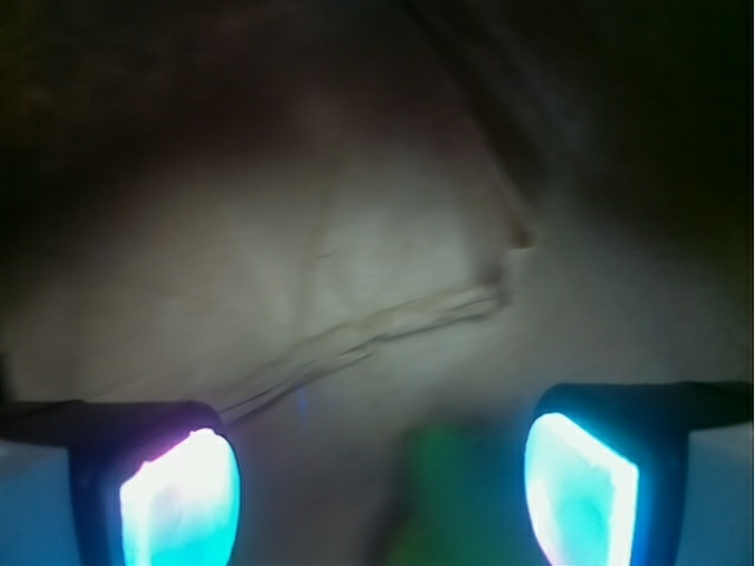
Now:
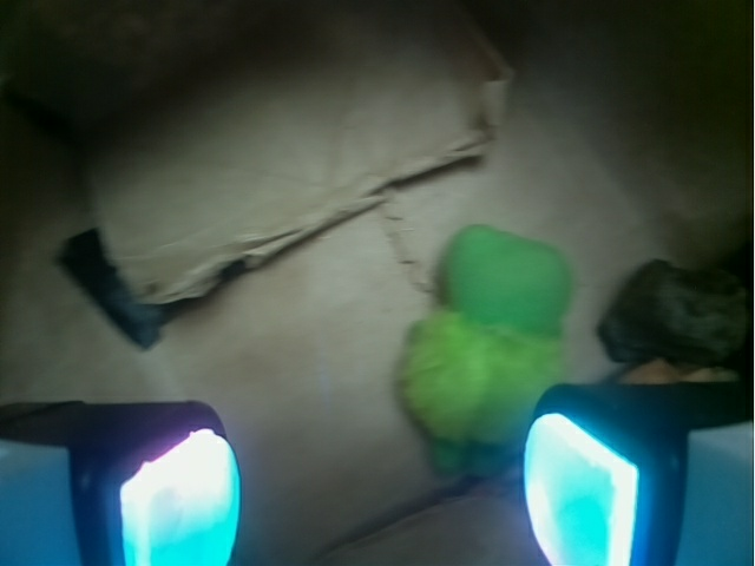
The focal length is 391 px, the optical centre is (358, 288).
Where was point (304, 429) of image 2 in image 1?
out of view
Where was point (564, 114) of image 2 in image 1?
[591, 252]
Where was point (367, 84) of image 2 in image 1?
[349, 198]
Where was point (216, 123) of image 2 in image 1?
[148, 236]
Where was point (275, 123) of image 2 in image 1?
[227, 242]
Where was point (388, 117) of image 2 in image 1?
[375, 244]
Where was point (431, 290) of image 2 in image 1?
hidden
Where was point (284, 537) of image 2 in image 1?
out of view
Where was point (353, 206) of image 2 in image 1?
[325, 361]
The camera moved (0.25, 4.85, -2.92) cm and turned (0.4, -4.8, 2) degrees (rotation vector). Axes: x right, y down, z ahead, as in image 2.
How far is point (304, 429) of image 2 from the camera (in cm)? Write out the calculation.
Same point in image 1: out of view, so can't triangulate
Estimated depth ~ 13.2 cm
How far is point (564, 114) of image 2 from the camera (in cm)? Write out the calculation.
Same point in image 1: (591, 252)
Lens distortion: too large to triangulate
Estimated depth ~ 13.1 cm
